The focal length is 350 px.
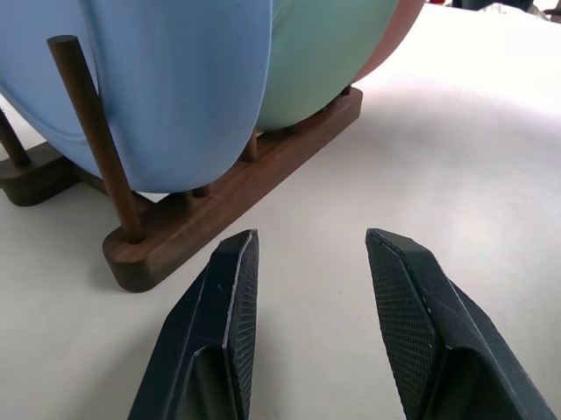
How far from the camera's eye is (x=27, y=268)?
15.1 cm

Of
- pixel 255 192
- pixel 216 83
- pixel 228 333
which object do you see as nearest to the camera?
pixel 228 333

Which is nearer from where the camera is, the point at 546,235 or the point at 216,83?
the point at 216,83

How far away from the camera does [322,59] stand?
157 millimetres

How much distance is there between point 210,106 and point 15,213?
0.14 meters

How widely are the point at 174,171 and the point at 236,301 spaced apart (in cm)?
6.9

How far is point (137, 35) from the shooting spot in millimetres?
88

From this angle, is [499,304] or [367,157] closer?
[499,304]

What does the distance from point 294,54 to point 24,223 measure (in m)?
0.16

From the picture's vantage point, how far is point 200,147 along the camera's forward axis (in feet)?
0.38

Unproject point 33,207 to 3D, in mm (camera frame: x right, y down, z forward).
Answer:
(-132, -3, 184)

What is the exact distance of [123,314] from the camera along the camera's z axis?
0.443 feet

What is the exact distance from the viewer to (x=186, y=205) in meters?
0.16

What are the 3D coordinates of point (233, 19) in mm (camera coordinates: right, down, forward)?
(-12, -48, 86)

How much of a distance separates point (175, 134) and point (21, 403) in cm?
9.7

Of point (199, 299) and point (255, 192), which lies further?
point (255, 192)

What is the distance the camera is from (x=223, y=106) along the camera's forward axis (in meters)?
0.10

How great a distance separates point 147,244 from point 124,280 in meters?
0.02

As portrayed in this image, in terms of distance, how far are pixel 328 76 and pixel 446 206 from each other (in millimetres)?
94

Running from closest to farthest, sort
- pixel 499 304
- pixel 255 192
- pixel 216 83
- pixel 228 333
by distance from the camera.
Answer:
1. pixel 228 333
2. pixel 216 83
3. pixel 499 304
4. pixel 255 192

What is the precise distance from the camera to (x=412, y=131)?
25.3 centimetres

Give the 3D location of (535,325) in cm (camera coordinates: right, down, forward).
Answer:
(9.9, 4.4, 13.4)

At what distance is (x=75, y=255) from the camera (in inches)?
6.22
